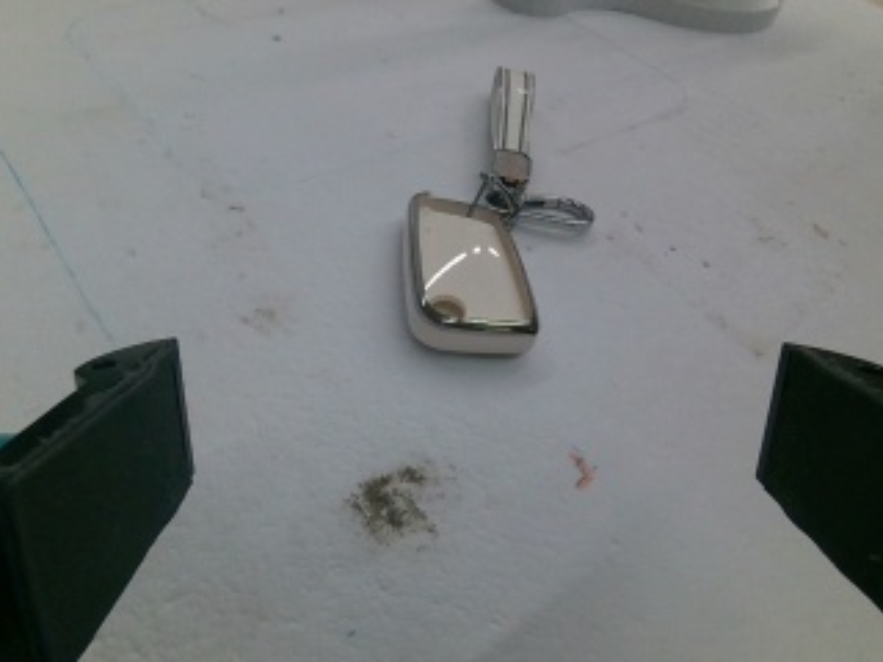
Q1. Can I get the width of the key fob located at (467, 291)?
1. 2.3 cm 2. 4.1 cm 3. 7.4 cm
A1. 2

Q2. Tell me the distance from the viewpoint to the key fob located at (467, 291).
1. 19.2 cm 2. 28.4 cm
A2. 1

